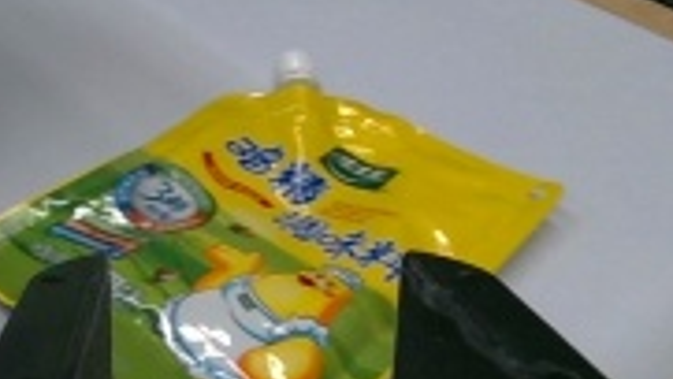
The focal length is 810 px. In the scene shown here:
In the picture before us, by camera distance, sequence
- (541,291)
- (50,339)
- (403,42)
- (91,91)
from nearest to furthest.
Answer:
1. (50,339)
2. (541,291)
3. (91,91)
4. (403,42)

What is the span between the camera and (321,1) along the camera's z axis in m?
0.489

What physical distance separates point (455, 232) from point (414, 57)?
149 millimetres

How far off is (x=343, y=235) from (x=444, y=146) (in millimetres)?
81

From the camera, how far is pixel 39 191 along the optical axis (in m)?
0.335

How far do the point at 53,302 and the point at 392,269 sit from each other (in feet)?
0.741

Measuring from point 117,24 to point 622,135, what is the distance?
0.872 feet

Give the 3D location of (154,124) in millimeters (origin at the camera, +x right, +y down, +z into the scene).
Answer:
(-87, -31, 380)

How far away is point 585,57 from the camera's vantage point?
1.538ft

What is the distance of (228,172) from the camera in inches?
13.53

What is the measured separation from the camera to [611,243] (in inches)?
14.04

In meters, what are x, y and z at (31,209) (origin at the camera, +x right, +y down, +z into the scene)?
(-0.117, 0.007, 0.299)

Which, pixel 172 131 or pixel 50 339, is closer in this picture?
pixel 50 339

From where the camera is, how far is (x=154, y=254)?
11.17 inches

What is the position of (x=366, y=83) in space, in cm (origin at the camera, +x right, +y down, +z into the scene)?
(1.3, -5.3, 42.8)

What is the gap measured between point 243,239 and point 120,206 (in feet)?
0.163

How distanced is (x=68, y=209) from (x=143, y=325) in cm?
7.2

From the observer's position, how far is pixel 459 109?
420 mm

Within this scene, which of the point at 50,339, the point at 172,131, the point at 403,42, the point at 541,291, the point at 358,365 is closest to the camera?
the point at 50,339

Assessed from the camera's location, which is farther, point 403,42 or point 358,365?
point 403,42

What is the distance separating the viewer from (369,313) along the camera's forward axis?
0.287 metres

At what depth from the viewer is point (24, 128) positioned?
0.366 m

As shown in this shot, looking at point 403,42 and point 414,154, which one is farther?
point 403,42
